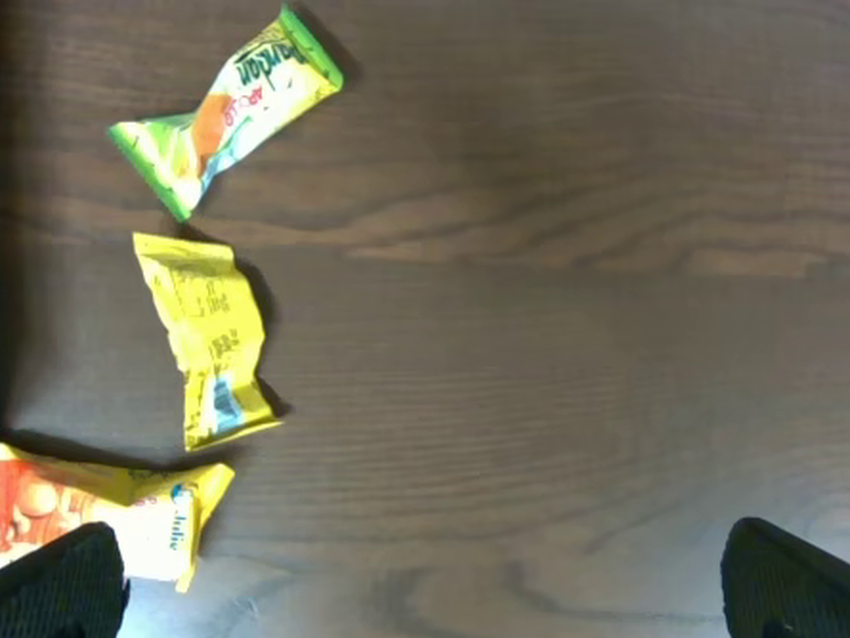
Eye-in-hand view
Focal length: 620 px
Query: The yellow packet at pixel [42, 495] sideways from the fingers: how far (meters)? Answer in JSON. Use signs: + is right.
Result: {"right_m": -0.17}
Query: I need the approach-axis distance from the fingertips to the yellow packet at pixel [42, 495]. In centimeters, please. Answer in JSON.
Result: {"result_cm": 16}
